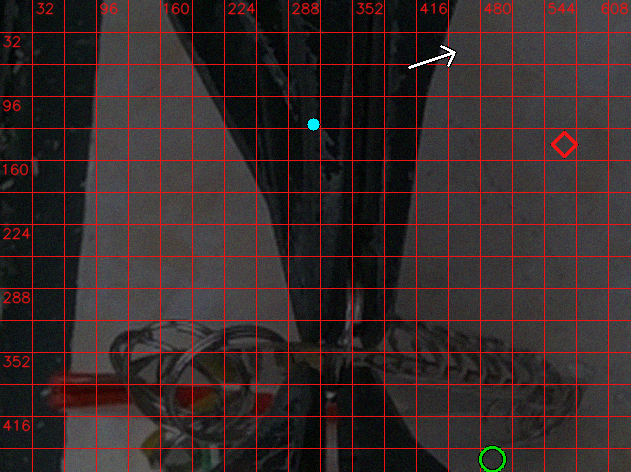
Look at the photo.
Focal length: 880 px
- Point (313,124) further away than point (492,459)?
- no
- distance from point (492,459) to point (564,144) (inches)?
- Close to 4.4 inches.
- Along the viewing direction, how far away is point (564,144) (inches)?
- Maybe 11.9 inches.
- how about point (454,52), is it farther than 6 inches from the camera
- yes
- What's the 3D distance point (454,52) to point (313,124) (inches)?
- 7.9 inches or so.
